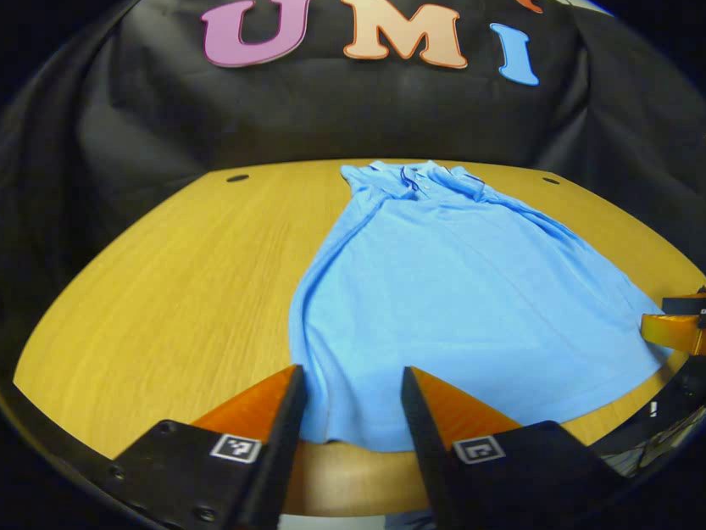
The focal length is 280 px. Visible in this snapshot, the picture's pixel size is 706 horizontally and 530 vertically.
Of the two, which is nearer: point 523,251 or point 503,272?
point 503,272

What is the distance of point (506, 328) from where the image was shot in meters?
0.176

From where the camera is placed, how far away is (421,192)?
39.6 cm

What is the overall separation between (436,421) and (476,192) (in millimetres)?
382

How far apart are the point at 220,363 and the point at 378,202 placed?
283 millimetres

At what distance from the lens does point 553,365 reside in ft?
0.462

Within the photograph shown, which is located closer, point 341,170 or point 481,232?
point 481,232

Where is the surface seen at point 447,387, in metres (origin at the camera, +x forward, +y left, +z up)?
(0.114, -0.046, -0.068)

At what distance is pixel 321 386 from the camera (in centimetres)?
14.5

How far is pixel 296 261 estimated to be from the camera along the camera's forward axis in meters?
0.261

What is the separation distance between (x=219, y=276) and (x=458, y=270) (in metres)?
0.229

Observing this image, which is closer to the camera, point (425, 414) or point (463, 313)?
point (425, 414)

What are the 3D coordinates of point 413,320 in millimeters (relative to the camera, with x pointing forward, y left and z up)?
(190, -44, -46)

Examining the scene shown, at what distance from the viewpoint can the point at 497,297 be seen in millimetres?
204

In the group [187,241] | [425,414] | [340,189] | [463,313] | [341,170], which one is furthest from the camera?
[341,170]

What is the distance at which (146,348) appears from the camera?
16.2 centimetres

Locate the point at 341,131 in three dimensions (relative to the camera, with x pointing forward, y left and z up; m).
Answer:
(0.592, 0.028, 0.374)

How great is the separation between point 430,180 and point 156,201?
713 millimetres

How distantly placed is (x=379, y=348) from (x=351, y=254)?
0.120m

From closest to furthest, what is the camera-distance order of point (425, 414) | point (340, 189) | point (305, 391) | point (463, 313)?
point (425, 414) < point (305, 391) < point (463, 313) < point (340, 189)

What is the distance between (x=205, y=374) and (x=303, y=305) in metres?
0.096

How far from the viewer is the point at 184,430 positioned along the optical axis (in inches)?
2.49

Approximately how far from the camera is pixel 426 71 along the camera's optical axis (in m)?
0.485
